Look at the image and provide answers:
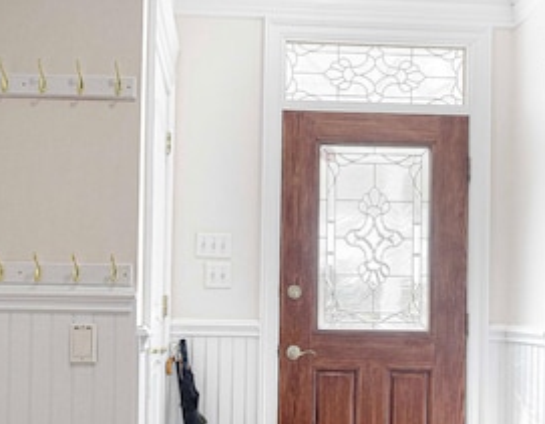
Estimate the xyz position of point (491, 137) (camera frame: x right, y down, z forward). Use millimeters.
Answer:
(987, -325, 3624)

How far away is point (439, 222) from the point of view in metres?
3.55

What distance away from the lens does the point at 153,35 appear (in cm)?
244

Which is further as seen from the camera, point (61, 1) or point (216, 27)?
point (216, 27)

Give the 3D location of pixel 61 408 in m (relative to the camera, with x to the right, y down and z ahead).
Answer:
(-0.59, 0.55, 2.03)

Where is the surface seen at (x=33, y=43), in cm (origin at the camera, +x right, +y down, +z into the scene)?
(-68, -47, 215)

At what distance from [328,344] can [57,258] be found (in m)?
1.66

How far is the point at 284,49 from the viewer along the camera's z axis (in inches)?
140

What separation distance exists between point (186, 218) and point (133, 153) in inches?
49.3

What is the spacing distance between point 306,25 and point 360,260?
109cm

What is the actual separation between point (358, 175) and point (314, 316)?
26.5 inches

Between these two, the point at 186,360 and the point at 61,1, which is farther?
the point at 186,360

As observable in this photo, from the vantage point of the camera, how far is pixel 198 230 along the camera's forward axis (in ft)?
11.1

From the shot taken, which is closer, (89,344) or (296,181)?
(89,344)

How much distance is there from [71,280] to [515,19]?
8.39ft

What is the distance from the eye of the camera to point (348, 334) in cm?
343

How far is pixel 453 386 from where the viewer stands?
3472 millimetres

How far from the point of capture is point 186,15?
350 centimetres

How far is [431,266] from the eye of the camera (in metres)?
3.52

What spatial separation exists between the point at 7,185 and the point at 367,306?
74.2 inches

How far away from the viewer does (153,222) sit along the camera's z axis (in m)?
2.48
